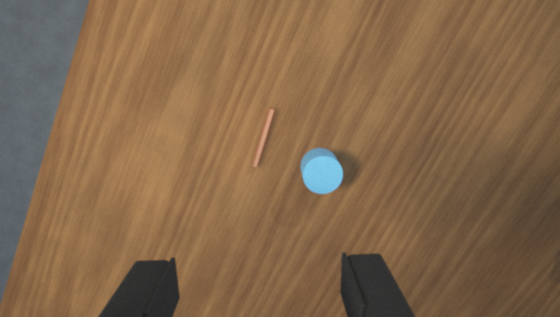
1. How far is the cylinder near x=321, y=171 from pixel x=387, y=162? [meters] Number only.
0.068
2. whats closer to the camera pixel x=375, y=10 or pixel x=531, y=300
pixel x=375, y=10
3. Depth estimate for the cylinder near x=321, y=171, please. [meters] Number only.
0.288
